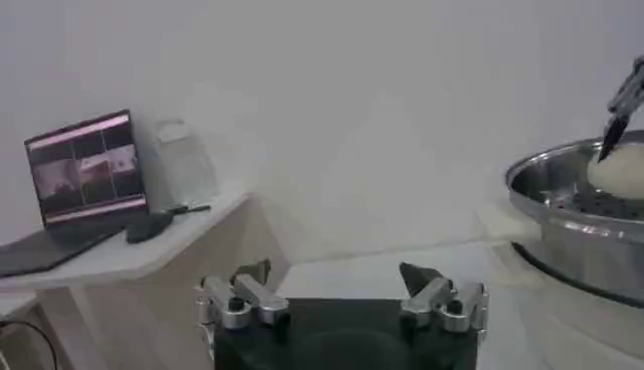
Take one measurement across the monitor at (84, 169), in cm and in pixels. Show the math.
True span ≈ 24.2 cm
Edge pixels: (76, 125), (94, 216)
Span in pixels = √((94 - 76)² + (216 - 125)²) = 93 px
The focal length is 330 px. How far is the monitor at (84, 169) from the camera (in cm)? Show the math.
Depth = focal length × true span / span in pixels = 330 × 24.2 / 93 = 85.9 cm
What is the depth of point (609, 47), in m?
0.561
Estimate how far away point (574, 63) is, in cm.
58.3
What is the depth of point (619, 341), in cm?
28.9
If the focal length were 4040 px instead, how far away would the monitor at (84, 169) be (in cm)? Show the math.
Depth = focal length × true span / span in pixels = 4040 × 24.2 / 93 = 1051.3 cm
